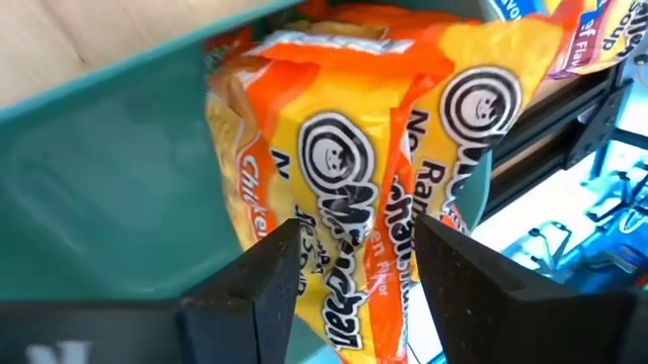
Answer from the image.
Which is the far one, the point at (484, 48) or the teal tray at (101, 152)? The teal tray at (101, 152)
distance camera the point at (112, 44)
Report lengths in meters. 0.13 m
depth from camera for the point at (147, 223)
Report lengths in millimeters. 174 mm
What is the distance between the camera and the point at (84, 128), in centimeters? 14 cm
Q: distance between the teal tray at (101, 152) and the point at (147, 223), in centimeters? 4 cm
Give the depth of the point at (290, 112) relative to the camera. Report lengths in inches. 3 in
